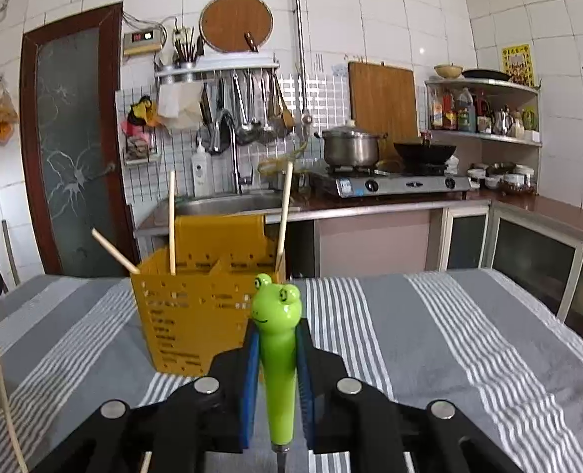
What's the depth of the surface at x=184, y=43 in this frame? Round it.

4 feet.

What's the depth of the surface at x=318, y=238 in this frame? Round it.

4 feet.

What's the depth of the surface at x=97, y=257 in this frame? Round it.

5 feet.

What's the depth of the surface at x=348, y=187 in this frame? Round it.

4 feet.

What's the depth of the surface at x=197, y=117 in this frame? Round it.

4 feet.

